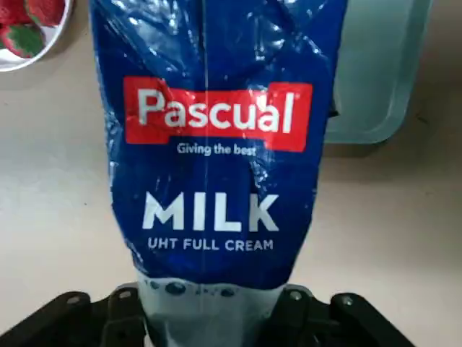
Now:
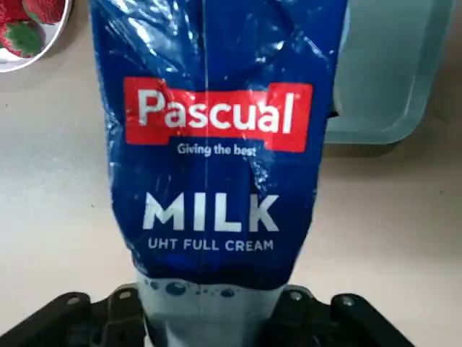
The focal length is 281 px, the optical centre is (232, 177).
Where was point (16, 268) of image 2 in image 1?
[11, 269]
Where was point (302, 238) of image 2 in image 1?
on the gripper
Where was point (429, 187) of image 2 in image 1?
[415, 186]
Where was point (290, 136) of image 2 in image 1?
moved
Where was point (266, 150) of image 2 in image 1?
moved
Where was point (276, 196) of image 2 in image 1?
moved
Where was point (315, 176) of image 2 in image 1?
on the gripper
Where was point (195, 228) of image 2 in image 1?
moved
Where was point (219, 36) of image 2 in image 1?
moved
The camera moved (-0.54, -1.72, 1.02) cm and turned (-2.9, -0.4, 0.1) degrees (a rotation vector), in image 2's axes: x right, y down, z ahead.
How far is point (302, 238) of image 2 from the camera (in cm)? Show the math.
Same point in image 1: it moves with the camera, so can't triangulate
Depth by eye ≈ 8.5 cm
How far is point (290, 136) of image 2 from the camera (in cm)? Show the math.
Same point in image 1: it moved, so can't triangulate
Depth by eye ≈ 7.5 cm
